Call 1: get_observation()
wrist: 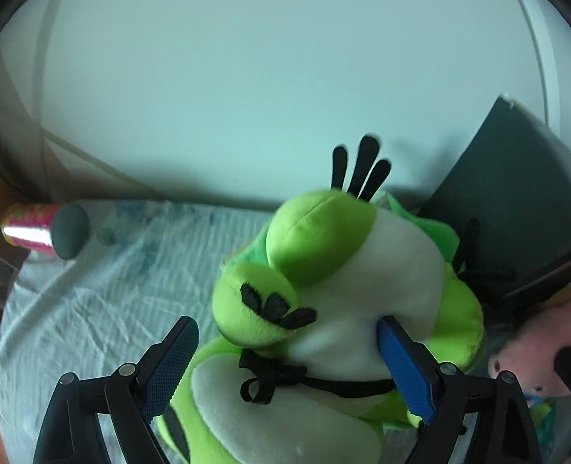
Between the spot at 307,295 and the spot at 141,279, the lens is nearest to the spot at 307,295.
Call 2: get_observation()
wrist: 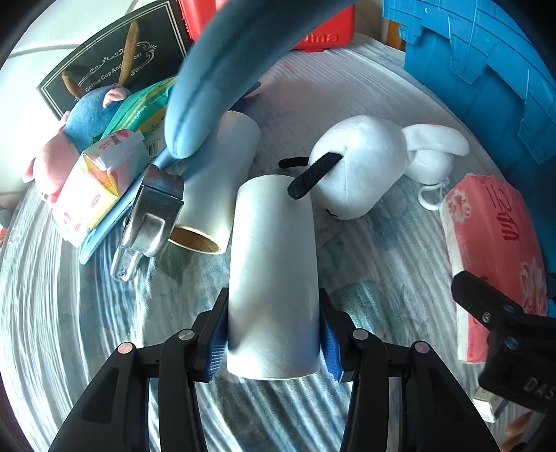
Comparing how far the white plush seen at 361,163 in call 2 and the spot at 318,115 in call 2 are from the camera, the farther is the spot at 318,115 in call 2.
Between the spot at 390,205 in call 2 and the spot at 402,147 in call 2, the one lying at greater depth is the spot at 390,205 in call 2.
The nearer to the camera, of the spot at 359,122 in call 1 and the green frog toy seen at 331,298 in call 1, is the green frog toy seen at 331,298 in call 1.
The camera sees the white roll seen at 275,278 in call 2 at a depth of 0.09 meters.
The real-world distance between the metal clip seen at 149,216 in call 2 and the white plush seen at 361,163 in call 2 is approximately 0.10 meters.
